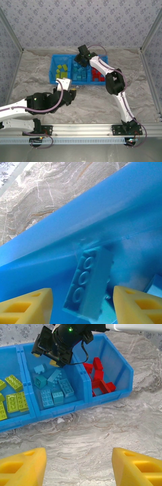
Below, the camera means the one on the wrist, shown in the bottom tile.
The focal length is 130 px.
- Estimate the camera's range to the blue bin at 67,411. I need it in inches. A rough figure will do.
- ~15 inches.
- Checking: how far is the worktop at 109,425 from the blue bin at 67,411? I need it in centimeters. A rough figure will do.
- ~14 centimeters.
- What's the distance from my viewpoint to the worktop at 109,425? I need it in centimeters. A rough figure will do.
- ~42 centimeters.
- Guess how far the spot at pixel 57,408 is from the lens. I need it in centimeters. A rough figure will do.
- ~37 centimeters.
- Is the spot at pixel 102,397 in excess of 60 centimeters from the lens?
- No.
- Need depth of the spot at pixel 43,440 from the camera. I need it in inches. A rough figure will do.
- ~15 inches.
